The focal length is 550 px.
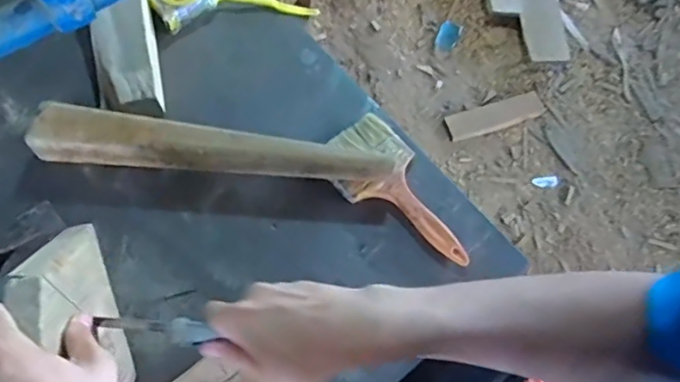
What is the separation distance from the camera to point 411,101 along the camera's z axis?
1554mm

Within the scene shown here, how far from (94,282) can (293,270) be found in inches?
7.24

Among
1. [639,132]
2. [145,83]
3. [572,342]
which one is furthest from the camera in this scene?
[639,132]

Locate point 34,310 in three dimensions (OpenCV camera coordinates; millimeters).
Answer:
(-191, 74, 341)

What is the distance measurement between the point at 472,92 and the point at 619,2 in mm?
624

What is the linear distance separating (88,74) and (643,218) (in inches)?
53.88

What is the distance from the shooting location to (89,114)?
1.784 feet

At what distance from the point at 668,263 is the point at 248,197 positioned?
1.259 metres

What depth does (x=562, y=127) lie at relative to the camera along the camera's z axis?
5.085ft

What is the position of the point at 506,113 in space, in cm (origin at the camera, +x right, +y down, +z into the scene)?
(47.5, -22.0, 155.7)

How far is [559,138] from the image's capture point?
1.531 metres

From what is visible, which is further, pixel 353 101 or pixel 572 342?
pixel 353 101

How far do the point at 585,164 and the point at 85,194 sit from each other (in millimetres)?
1322

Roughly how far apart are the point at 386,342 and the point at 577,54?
154.3 cm

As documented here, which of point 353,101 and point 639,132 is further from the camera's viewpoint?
point 639,132

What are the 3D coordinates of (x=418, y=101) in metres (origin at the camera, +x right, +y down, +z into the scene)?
(0.225, -0.254, 1.558)

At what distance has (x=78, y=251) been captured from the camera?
1.383 feet

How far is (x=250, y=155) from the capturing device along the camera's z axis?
1.772ft

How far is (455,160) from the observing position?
1493 mm

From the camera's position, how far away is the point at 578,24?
1.720m

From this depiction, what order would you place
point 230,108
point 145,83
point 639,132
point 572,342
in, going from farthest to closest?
point 639,132 → point 230,108 → point 145,83 → point 572,342

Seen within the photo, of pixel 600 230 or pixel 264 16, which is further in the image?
pixel 600 230

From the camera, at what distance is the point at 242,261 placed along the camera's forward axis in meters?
0.537
